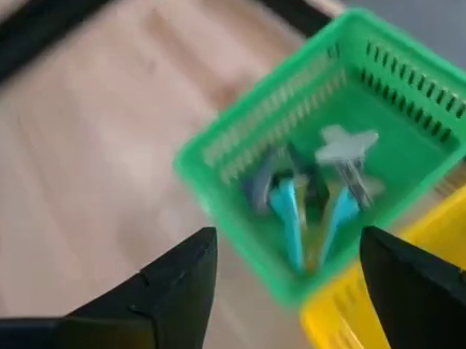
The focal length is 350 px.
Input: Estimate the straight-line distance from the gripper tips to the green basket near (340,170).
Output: 11.9 centimetres.
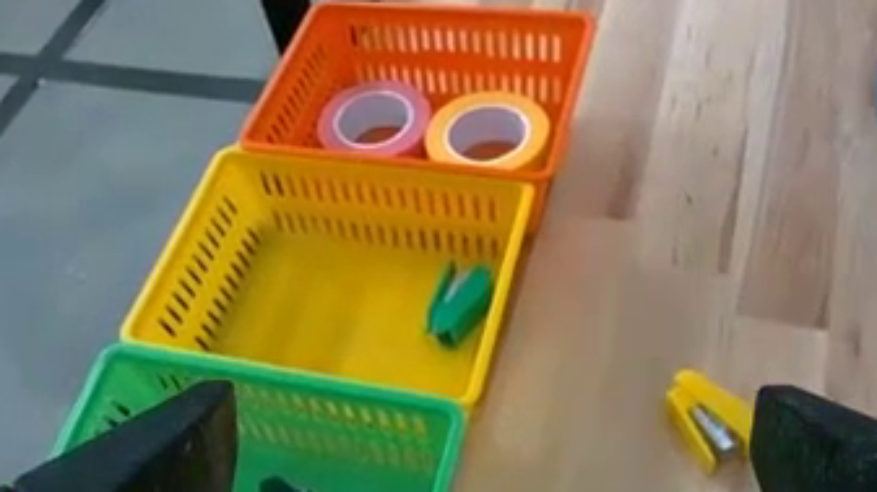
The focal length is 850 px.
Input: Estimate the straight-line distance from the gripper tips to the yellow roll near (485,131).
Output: 34.3 centimetres.
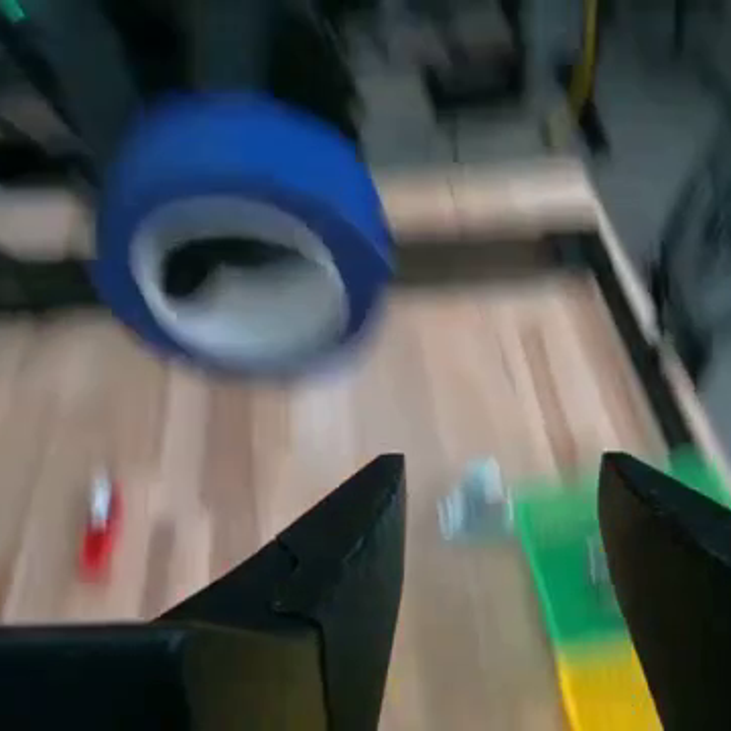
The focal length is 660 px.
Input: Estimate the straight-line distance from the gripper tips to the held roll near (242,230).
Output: 7.8 centimetres.
